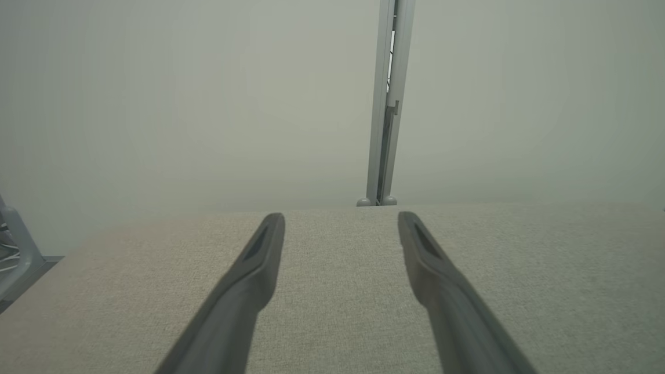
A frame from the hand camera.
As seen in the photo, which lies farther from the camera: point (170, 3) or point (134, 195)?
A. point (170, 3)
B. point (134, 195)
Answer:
B. point (134, 195)
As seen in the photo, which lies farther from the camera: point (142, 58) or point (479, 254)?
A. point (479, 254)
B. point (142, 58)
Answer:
B. point (142, 58)
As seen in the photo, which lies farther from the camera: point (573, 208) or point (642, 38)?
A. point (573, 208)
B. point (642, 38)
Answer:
B. point (642, 38)
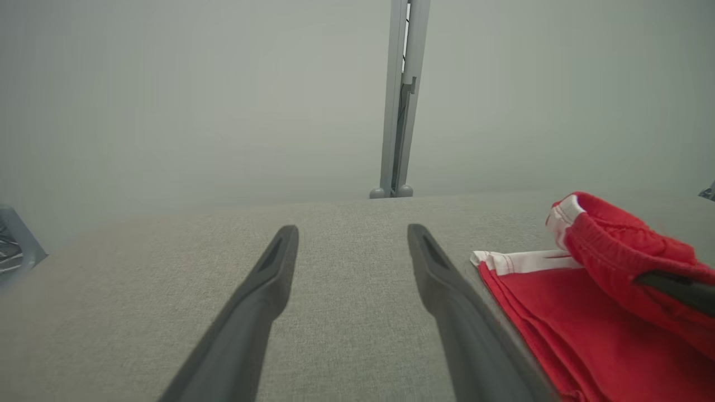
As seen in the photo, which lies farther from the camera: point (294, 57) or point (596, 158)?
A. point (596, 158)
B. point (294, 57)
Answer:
A. point (596, 158)
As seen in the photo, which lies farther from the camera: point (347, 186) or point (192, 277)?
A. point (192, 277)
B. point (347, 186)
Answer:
B. point (347, 186)
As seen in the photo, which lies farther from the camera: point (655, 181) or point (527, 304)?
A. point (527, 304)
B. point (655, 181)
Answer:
B. point (655, 181)
